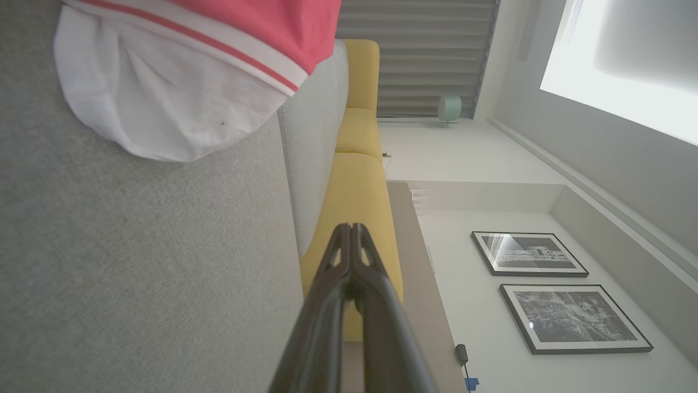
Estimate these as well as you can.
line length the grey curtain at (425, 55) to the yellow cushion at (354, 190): 284.3 cm
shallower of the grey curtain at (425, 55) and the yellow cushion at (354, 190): The yellow cushion
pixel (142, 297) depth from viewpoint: 16.2 cm
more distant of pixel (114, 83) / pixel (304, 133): Pixel (304, 133)
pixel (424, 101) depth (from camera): 361.6 cm
